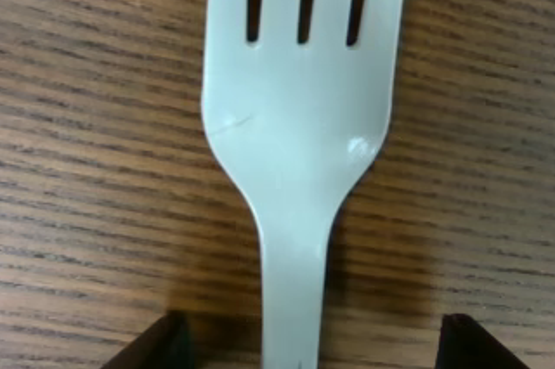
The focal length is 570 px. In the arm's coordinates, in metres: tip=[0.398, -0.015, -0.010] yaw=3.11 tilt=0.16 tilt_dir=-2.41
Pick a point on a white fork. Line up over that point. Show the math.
White fork: at (297, 97)
Going straight down, the gripper lands at: (313, 329)
Offset right in the picture ≈ -0.003 m
Offset up in the picture ≈ 0.042 m
Picture right, in the arm's axes = (cos(yaw), sin(yaw)) = (cos(3.11), sin(3.11)) = (-1.000, 0.032)
Picture up, in the arm's axes = (-sin(yaw), cos(yaw)) = (-0.032, -1.000)
Move = offset right × picture right + offset up × picture up = -0.003 × (-1.000, 0.032) + 0.042 × (-0.032, -1.000) = (0.002, -0.042) m
New position = tip + move = (0.398, -0.015) + (0.002, -0.042) = (0.400, -0.057) m
Distance to move = √(0.002² + (-0.042)²) = 0.042 m
Lined up to begin with (within 0.02 m)? 0.042 ≥ 0.02, so no
